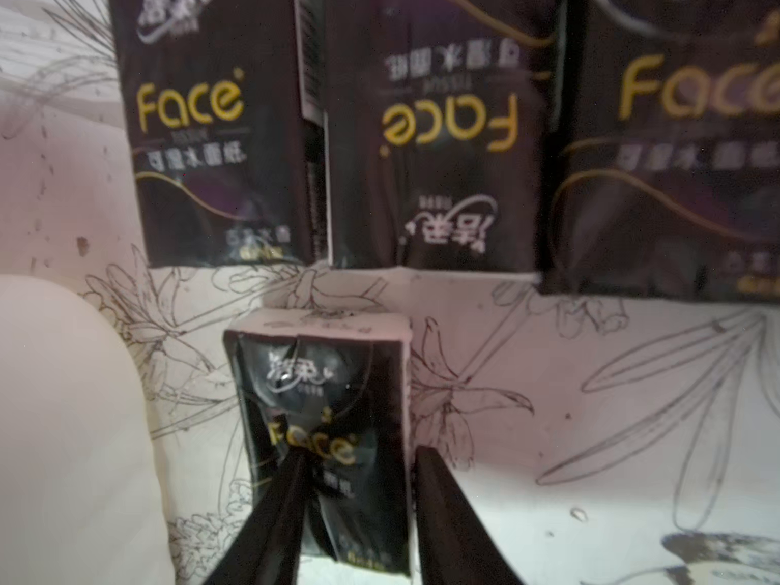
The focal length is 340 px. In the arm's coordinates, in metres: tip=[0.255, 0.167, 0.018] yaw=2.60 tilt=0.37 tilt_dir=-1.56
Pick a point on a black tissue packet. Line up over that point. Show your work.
Black tissue packet: pixel (320, 386)
Going straight down, the gripper lands at: (364, 469)
Offset right in the picture ≈ -0.008 m
Offset up in the picture ≈ 0.028 m
Picture right, in the arm's axes = (cos(yaw), sin(yaw)) = (cos(2.60), sin(2.60)) = (-0.857, 0.516)
Picture up, in the arm's axes = (-sin(yaw), cos(yaw)) = (-0.516, -0.857)
Move = offset right × picture right + offset up × picture up = -0.008 × (-0.857, 0.516) + 0.028 × (-0.516, -0.857) = (-0.008, -0.028) m
New position = tip + move = (0.255, 0.167) + (-0.008, -0.028) = (0.247, 0.139) m
Length of the move = √((-0.008)² + (-0.028)²) = 0.029 m
Lined up before moving (within 0.02 m)? 0.029 ≥ 0.02, so no
